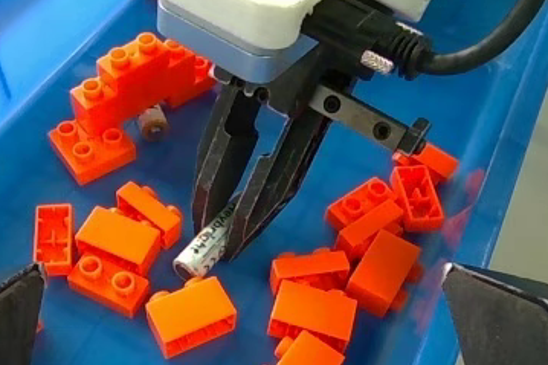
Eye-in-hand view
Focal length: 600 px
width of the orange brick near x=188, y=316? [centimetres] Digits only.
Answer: 3.1
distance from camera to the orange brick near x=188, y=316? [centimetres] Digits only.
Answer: 21.8
